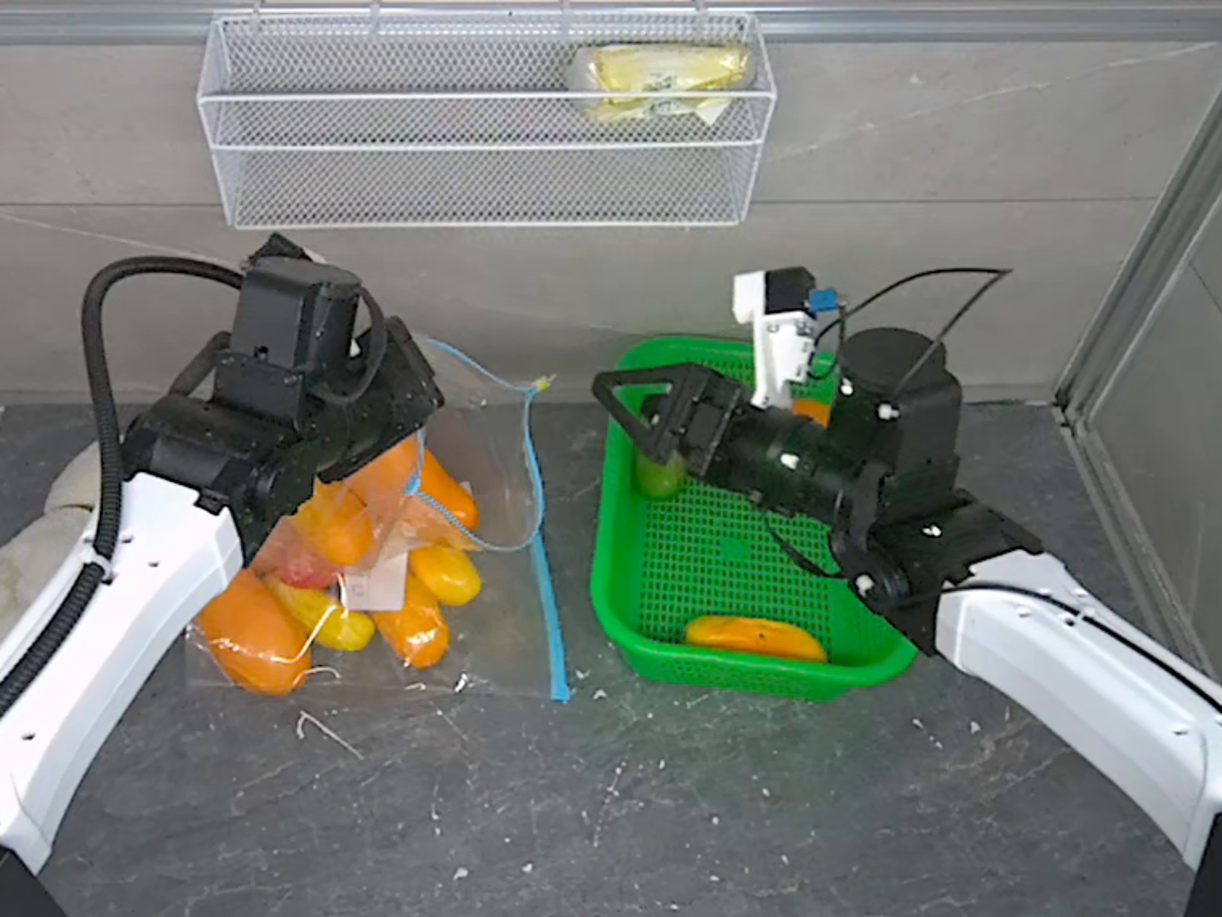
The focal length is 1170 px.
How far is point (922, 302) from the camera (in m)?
1.178
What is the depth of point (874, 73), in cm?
98.5
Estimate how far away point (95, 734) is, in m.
0.505
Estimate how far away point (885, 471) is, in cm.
65.4
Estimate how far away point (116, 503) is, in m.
0.544
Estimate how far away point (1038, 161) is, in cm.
105.8
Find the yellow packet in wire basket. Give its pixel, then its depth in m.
(611, 66), 0.871 m
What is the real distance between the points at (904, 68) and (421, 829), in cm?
74.6
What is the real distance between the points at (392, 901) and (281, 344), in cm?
49.1
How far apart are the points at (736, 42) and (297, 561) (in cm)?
55.1
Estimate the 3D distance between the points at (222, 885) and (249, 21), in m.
0.673
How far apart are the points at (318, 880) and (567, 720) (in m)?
0.244
